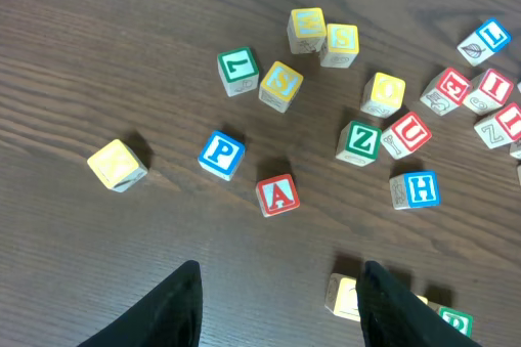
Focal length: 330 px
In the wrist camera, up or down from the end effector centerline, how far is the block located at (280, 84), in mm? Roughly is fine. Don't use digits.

Up four millimetres

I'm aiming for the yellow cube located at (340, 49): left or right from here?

Right

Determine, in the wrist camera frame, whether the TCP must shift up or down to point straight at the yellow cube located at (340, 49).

Up

